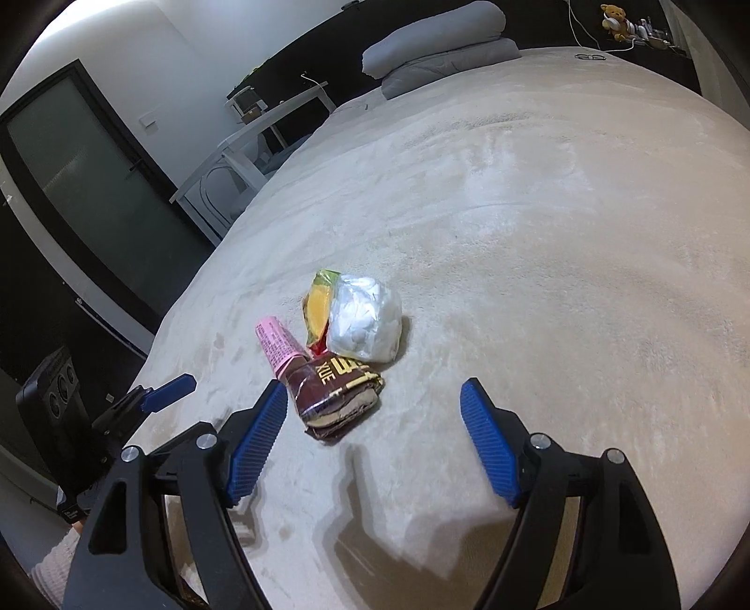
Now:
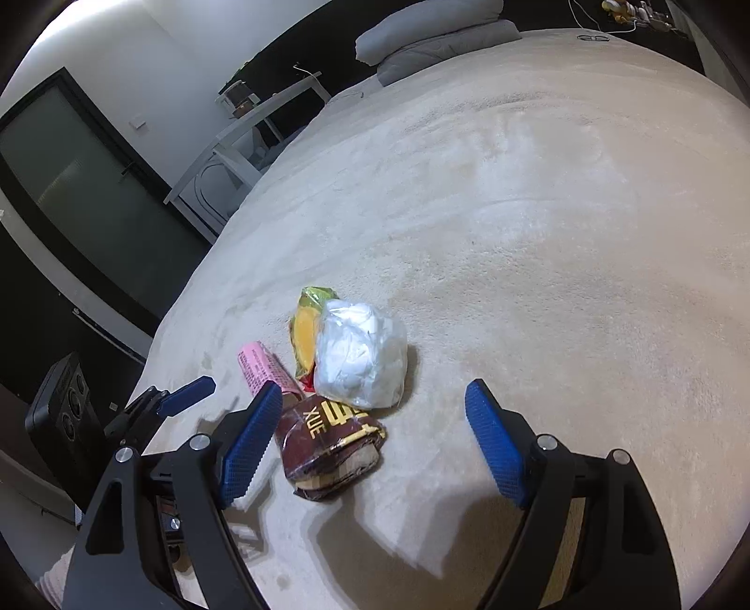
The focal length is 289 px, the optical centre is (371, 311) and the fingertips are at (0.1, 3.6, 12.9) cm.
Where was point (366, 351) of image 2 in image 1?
[370, 309]
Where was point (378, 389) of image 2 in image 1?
[379, 342]
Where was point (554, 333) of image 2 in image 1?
[518, 303]
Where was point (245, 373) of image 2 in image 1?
[262, 342]
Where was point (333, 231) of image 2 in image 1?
[339, 229]
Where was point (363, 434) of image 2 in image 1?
[366, 379]
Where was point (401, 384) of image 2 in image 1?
[397, 342]
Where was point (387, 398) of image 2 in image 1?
[385, 351]
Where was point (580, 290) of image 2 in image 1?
[539, 271]
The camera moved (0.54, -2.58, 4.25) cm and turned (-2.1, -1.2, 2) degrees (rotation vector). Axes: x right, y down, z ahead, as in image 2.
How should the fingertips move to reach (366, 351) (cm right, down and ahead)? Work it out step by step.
In image 1: (370, 309)
Lens distortion: small
With the camera's turn undone = (370, 309) rotated by (2.1, 1.2, -2) degrees = (376, 298)
Parallax in y = 298 - 351 = -53 px
Pixels from centre = 298 - 311 = -13 px
Depth = (focal length · move down - pixels from centre · move ahead) / parallax = (289 · (-2.58) - (-13) · 4.25) / (-53) = (-745.62 - (-55.25)) / (-53) = -690.37 / (-53) = 13.0 cm
Right of the camera = (x - centre x) · depth / focal length = (366 - 371) · 13.0 / 289 = -0.2 cm
Down from the camera = (y - centre y) · depth / focal length = (351 - 311) · 13.0 / 289 = 1.8 cm
From the fingertips = (right, down, depth) - fingertips = (-0.2, 1.8, 13.0) - (0.1, 3.6, 12.9) = (-0.3, -1.8, 0.1) cm
Would the fingertips close on that exact spot? maybe
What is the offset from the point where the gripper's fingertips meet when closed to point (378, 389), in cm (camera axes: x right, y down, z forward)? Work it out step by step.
In image 1: (379, 342)
Lens distortion: small
With the camera's turn undone = (379, 342) rotated by (2.1, 1.2, -2) degrees = (386, 331)
Parallax in y = 331 - 389 = -58 px
Pixels from centre = 331 - 311 = 20 px
Depth = (focal length · move down - pixels from centre · move ahead) / parallax = (289 · (-2.58) - 20 · 4.25) / (-58) = (-745.62 - 85) / (-58) = -830.62 / (-58) = 14.3 cm
Right of the camera ≈ 0.4 cm
Down from the camera ≈ 4.0 cm
From the fingertips = (right, down, depth) - fingertips = (0.4, 4.0, 14.3) - (0.1, 3.6, 12.9) = (0.3, 0.4, 1.4) cm
Would the fingertips close on that exact spot? maybe
